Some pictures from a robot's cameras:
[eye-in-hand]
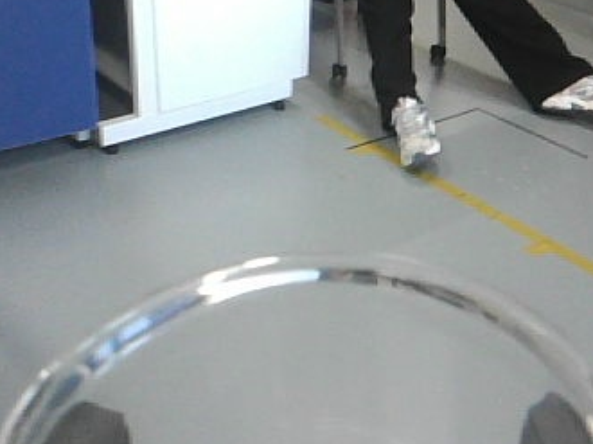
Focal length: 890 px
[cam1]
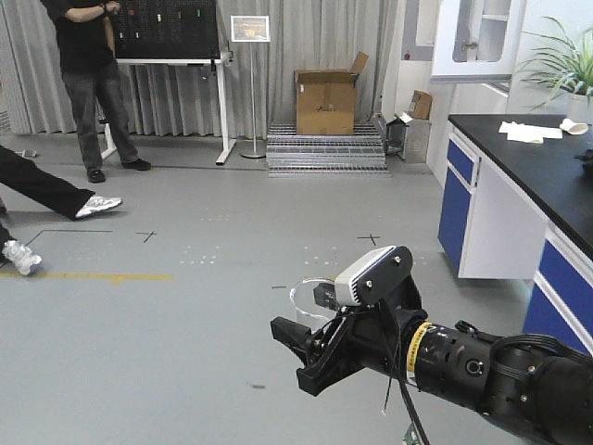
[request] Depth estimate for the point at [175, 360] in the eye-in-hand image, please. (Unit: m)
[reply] 0.12 m
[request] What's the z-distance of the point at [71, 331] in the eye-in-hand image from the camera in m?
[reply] 1.73 m
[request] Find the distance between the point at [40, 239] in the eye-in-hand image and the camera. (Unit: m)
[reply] 2.01 m
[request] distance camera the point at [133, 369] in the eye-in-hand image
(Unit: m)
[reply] 0.11 m
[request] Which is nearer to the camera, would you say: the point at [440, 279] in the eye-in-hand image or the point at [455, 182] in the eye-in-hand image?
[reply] the point at [440, 279] in the eye-in-hand image
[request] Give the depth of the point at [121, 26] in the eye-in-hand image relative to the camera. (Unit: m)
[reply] 2.30 m
